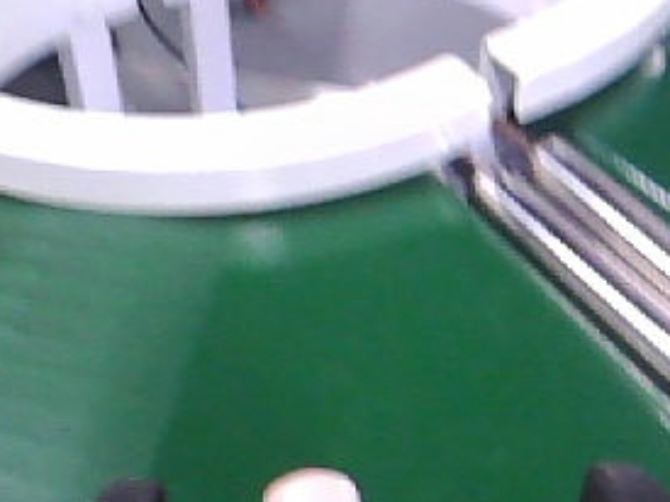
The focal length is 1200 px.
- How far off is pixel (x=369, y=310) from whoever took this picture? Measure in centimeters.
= 61.8
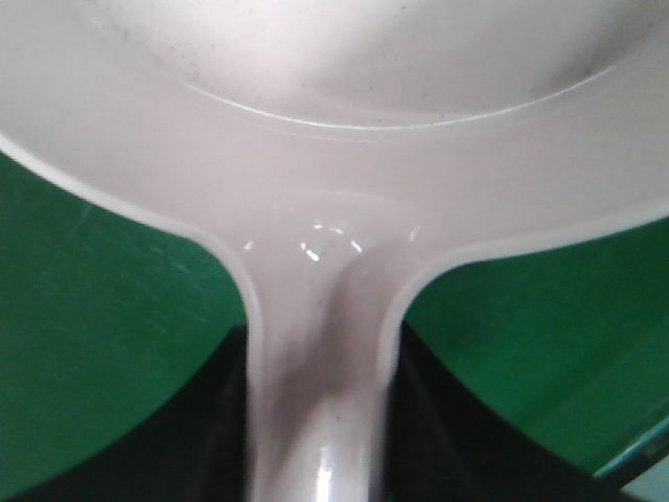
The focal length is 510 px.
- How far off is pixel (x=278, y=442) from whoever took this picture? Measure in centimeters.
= 7.1
